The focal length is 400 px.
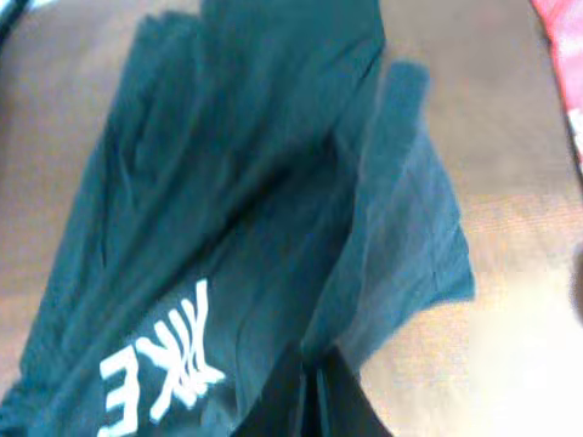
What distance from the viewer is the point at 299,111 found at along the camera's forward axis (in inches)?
15.39

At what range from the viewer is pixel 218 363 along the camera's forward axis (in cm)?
36.9

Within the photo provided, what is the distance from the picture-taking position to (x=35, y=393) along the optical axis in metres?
0.461

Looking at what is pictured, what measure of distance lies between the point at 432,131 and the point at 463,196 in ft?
0.209

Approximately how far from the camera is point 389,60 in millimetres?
369

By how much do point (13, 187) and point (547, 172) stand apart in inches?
24.68

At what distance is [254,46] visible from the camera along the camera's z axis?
0.430 meters

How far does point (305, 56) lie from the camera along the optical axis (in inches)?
15.77

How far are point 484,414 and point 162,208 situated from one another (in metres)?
0.361

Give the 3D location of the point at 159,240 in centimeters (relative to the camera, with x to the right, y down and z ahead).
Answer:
(-14.1, 2.4, 43.2)

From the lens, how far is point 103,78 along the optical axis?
51.6cm

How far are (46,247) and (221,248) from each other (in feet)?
0.836

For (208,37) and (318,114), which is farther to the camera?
(208,37)

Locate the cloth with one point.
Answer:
[228, 182]

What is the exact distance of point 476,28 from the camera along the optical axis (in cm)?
34.2

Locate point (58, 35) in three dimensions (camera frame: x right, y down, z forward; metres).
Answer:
(-0.328, -0.259, 0.568)

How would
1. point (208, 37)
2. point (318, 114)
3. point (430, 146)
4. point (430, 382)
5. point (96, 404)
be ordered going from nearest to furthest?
point (430, 382) < point (430, 146) < point (318, 114) < point (96, 404) < point (208, 37)

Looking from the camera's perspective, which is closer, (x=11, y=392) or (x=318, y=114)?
(x=318, y=114)
